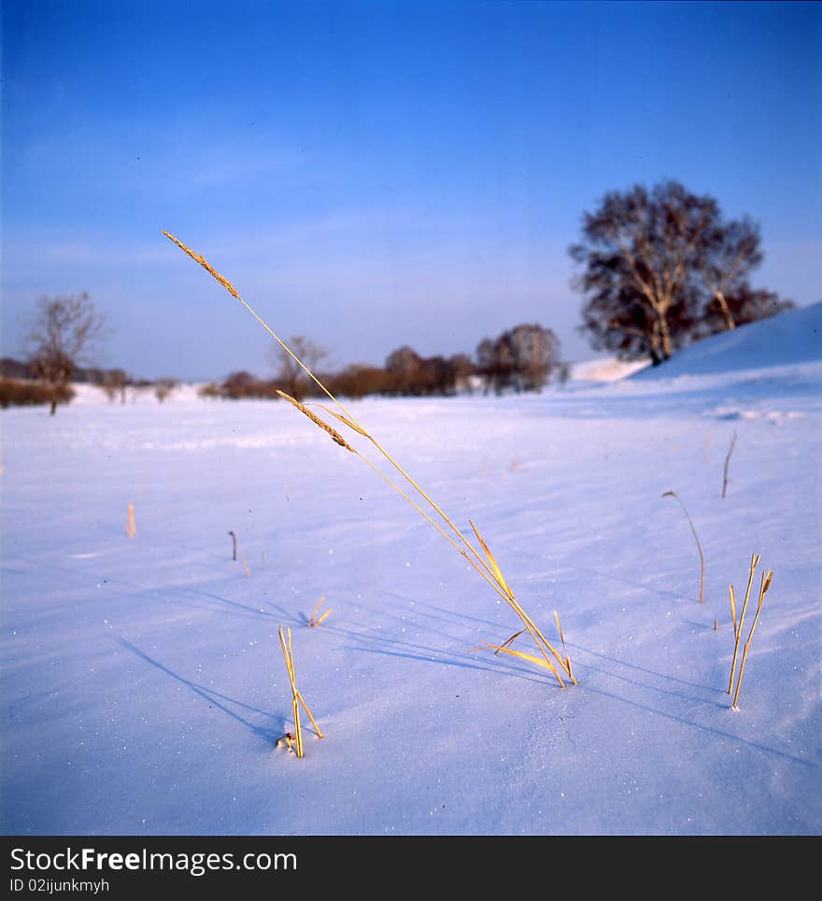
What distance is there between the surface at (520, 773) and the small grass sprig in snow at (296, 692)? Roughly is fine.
Straight line: 17 centimeters.
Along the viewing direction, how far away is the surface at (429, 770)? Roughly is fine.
Close to 44 centimeters.
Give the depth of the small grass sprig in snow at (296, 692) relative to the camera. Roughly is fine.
About 46 centimeters from the camera.
